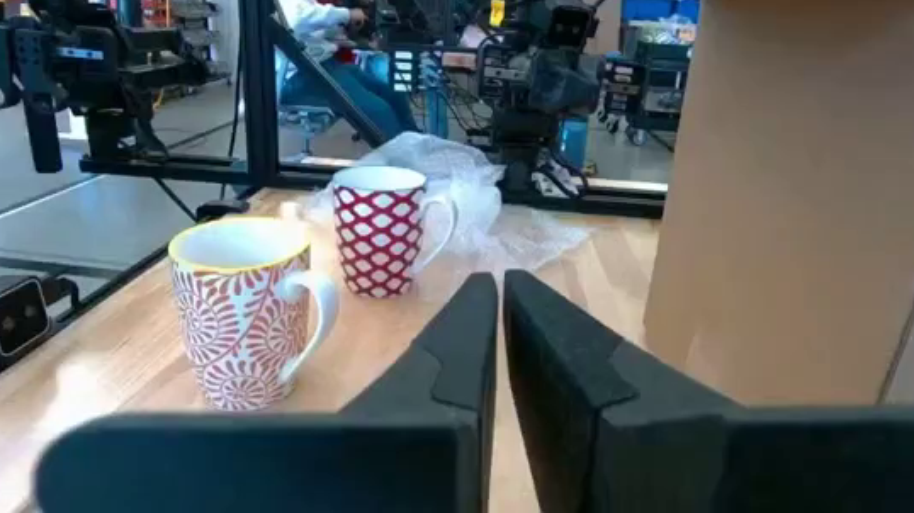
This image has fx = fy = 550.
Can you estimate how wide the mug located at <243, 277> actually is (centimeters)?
9.3 cm
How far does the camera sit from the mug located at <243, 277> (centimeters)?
31.5 cm
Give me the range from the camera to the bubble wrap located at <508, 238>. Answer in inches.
25.0 in
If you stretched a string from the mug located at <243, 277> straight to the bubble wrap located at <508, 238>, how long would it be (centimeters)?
37.0 cm
